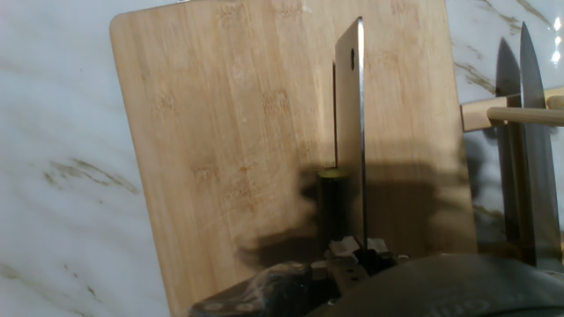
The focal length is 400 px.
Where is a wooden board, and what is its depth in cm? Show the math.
Pixel: (224, 62)
Edge pixels: (140, 167), (457, 99)
Span in pixels = √((457 − 140)² + (167 − 99)²) = 324 px
Actual span ≈ 23.2 cm
Distance = focal length × actual span / span in pixels = 400 × 23.2 / 324 = 28.6 cm
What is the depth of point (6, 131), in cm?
31.0
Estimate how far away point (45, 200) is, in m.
0.315
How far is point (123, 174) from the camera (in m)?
0.312
